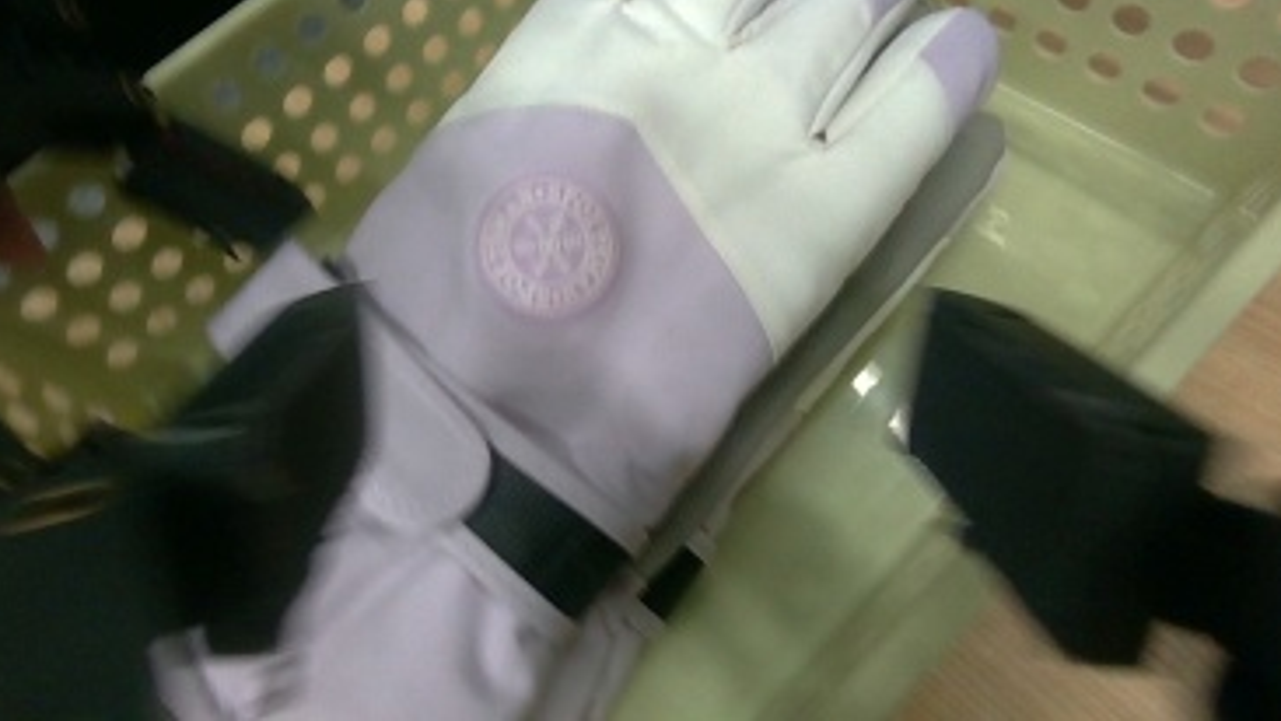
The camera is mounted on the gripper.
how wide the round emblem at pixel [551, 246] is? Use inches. Roughly 1.1 inches.
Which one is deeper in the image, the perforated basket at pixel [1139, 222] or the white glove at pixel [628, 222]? The perforated basket.
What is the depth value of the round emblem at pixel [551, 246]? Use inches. Roughly 6.1 inches.
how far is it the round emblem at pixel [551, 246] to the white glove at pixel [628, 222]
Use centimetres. Roughly 1.8 centimetres.
